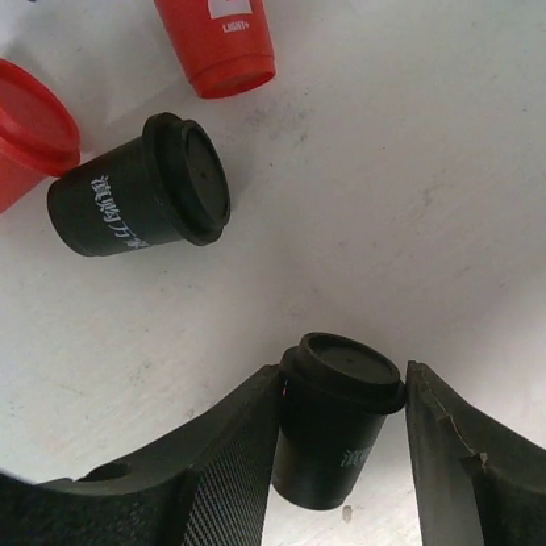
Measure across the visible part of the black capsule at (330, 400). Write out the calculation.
Real size ≈ 4.8 cm
Edges: (276, 490), (364, 345)
Apparent size = √((364 − 276)² + (490 − 345)²) = 170 px
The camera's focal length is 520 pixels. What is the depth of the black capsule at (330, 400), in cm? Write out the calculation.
Depth = focal length × real size ÷ apparent size = 520 × 4.8 ÷ 170 = 14.7 cm
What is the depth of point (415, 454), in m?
0.127
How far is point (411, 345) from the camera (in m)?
0.164
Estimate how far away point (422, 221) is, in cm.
16.2
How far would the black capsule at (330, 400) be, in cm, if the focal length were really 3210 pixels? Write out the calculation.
Depth = focal length × real size ÷ apparent size = 3210 × 4.8 ÷ 170 = 90.6 cm
